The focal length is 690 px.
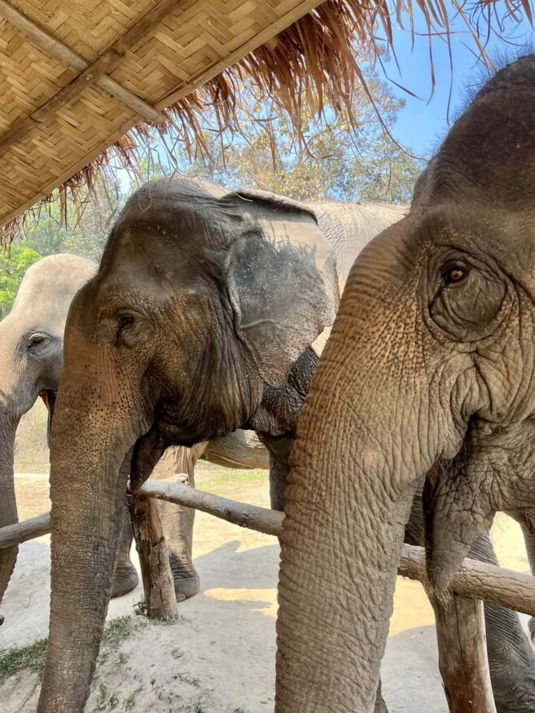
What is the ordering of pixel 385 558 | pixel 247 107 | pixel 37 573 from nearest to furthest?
pixel 385 558 → pixel 247 107 → pixel 37 573

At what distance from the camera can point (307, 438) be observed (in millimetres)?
1116

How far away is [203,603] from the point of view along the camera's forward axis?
169 inches

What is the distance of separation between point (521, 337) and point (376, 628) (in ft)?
1.69

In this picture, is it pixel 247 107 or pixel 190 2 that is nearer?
pixel 190 2

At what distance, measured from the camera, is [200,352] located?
7.42 ft

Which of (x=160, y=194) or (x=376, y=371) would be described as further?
(x=160, y=194)

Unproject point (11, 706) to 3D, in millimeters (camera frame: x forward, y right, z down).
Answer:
(3337, -1249, 1709)

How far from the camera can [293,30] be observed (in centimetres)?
179

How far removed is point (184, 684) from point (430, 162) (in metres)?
2.60

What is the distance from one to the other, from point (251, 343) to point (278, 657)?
1313mm

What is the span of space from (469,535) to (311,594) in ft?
1.14

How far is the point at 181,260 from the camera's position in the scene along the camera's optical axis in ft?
7.46

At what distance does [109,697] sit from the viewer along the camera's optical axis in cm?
311

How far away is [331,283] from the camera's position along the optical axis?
7.96 ft

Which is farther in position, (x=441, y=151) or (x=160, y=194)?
(x=160, y=194)

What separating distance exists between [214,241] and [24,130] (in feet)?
2.21

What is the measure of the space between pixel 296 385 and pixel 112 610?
2.57 meters

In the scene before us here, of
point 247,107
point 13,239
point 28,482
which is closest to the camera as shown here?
point 247,107

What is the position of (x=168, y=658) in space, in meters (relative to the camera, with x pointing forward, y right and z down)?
(3.32, -0.48, 1.46)

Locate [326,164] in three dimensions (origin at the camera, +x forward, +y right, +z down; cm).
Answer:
(835, 71, -228)

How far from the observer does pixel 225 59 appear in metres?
1.57

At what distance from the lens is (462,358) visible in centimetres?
113
